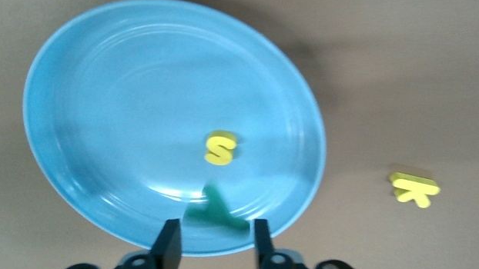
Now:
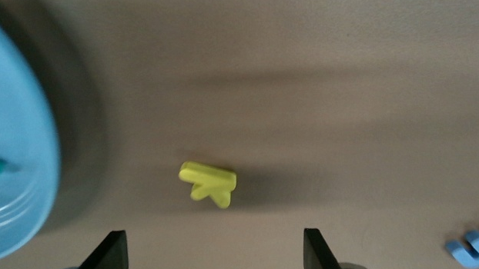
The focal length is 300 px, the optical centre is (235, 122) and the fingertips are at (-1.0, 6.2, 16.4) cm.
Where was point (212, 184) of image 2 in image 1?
[418, 190]
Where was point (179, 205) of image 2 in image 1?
[385, 205]
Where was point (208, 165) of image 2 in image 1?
[413, 175]
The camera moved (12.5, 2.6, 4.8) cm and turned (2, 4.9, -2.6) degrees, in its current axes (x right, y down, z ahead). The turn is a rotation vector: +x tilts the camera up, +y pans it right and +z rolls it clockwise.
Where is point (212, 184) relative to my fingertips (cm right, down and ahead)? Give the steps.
Match in image 1: (418, 190)
Lens distortion: small
Without the rotation = (418, 190) rotated by (-2, -4.9, 2.6) degrees = (383, 205)
Shift in x = 383 − 212 = 171 px
Pixels from centre = 383 − 235 = 148 px
Depth = (focal length × move right − pixels from centre × move ahead) ÷ shift = (300 × 12.5 − 148 × 4.8) ÷ 171 = (3750 − 710.4) ÷ 171 = 3039.6 ÷ 171 = 17.8 cm
Right of the camera = (x − centre x) × depth ÷ focal length = (212 − 235) × 17.8 ÷ 300 = -1.4 cm
Down from the camera = (y − centre y) × depth ÷ focal length = (184 − 122) × 17.8 ÷ 300 = 3.7 cm
Offset = (right, down, depth) − fingertips = (-1.4, 3.7, 17.8) − (-1.0, 6.2, 16.4) = (-0.4, -2.5, 1.4) cm
Is that point where the fingertips would close? no
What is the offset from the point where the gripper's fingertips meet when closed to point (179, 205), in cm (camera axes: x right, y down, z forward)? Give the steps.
Match in image 1: (385, 205)
Lens distortion: small
Without the rotation = (385, 205) rotated by (-2, -4.9, 2.6) degrees = (352, 219)
Shift in x = 352 − 179 = 173 px
Pixels from centre = 352 − 235 = 117 px
Depth = (focal length × move right − pixels from centre × move ahead) ÷ shift = (300 × 12.5 − 117 × 4.8) ÷ 173 = (3750 − 561.6) ÷ 173 = 3188.4 ÷ 173 = 18.4 cm
Right of the camera = (x − centre x) × depth ÷ focal length = (179 − 235) × 18.4 ÷ 300 = -3.4 cm
Down from the camera = (y − centre y) × depth ÷ focal length = (205 − 122) × 18.4 ÷ 300 = 5.1 cm
Offset = (right, down, depth) − fingertips = (-3.4, 5.1, 18.4) − (-1.0, 6.2, 16.4) = (-2.4, -1.1, 2.0) cm
Is that point where the fingertips would close? no
